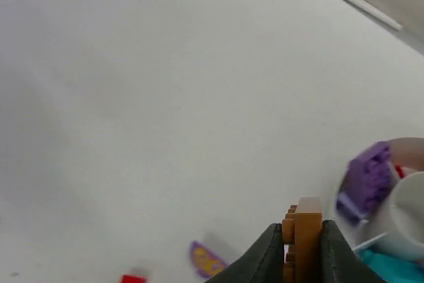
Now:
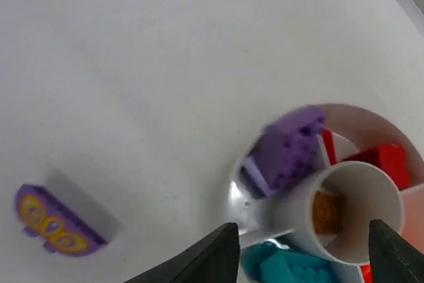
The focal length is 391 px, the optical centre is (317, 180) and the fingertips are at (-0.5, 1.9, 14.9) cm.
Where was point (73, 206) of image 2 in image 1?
[221, 254]
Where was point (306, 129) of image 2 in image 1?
[377, 158]
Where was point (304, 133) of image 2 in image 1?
[377, 161]
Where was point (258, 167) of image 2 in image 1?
[350, 198]
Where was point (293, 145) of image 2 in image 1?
[371, 171]
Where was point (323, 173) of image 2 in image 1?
[396, 185]
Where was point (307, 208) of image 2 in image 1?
[392, 215]
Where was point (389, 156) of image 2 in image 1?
out of view
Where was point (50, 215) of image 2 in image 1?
[213, 259]
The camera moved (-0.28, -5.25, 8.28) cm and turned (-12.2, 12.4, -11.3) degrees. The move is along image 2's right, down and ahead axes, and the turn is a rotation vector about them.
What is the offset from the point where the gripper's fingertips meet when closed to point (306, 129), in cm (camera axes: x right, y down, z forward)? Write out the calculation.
Match in image 1: (377, 158)
Lens distortion: small
With the camera's turn undone = (377, 158) rotated by (12.2, -12.4, 11.3) degrees = (304, 77)
Shift in y = 77 - 129 = -52 px
Pixels from centre = 77 - 180 = -103 px
Depth = (focal length * move down - pixels from centre * move ahead) / shift = (391 * (-5.25) - (-103) * 8.28) / (-52) = (-2052.75 - (-852.84)) / (-52) = -1199.91 / (-52) = 23.1 cm
Right of the camera = (x - centre x) * depth / focal length = (306 - 317) * 23.1 / 391 = -0.6 cm
Down from the camera = (y - centre y) * depth / focal length = (129 - 180) * 23.1 / 391 = -3.0 cm
Offset = (right, down, depth) - fingertips = (-0.6, -3.0, 23.1) - (-0.5, 1.9, 14.9) = (-0.1, -4.9, 8.2) cm
Is that point where the fingertips would close? no
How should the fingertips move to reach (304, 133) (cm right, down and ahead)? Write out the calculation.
Match in image 1: (377, 161)
Lens distortion: small
With the camera's turn undone = (377, 161) rotated by (12.2, -12.4, 11.3) degrees = (304, 80)
Shift in y = 80 - 133 = -53 px
Pixels from centre = 80 - 180 = -100 px
Depth = (focal length * move down - pixels from centre * move ahead) / shift = (391 * (-5.25) - (-100) * 8.28) / (-53) = (-2052.75 - (-828)) / (-53) = -1224.75 / (-53) = 23.1 cm
Right of the camera = (x - centre x) * depth / focal length = (304 - 317) * 23.1 / 391 = -0.8 cm
Down from the camera = (y - centre y) * depth / focal length = (133 - 180) * 23.1 / 391 = -2.8 cm
Offset = (right, down, depth) - fingertips = (-0.8, -2.8, 23.1) - (-0.5, 1.9, 14.9) = (-0.3, -4.7, 8.2) cm
Is that point where the fingertips would close? no
